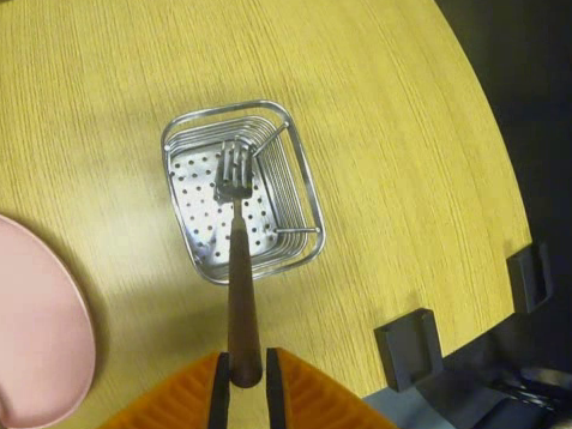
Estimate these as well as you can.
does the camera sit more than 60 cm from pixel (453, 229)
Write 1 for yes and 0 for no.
0
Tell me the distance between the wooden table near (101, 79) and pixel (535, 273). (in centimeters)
50.0
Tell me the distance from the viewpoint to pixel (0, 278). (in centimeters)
23.2
